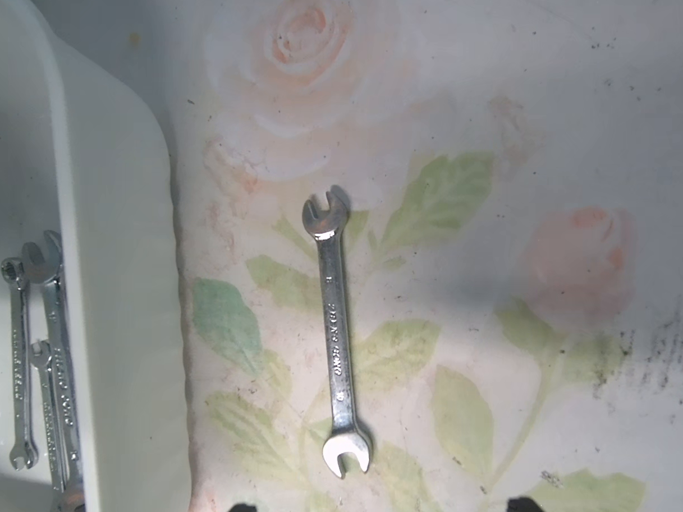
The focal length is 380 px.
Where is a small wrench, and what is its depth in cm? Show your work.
Pixel: (346, 441)
Edge pixels: (325, 213), (346, 453)
Size in the image = sqrt((346 - 325)**2 + (453 - 213)**2) = 241 px
True size ~ 10.4 cm
Distance = focal length * true size / size in the image = 380 * 10.4 / 241 = 16.4 cm
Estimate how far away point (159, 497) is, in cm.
16.2
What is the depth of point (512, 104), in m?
0.156
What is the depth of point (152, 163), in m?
0.167
